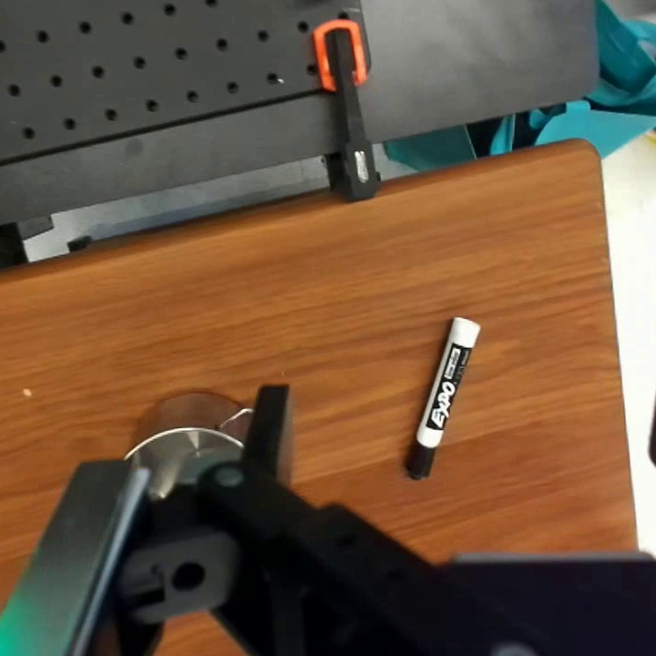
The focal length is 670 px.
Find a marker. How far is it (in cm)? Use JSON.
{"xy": [445, 397], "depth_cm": 47.5}
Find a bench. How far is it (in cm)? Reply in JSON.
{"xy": [360, 264], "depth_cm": 45.2}
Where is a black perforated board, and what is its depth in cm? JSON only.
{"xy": [141, 82], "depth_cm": 41.4}
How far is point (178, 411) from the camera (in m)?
0.434
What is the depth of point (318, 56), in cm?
41.4
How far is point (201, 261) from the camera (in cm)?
43.9
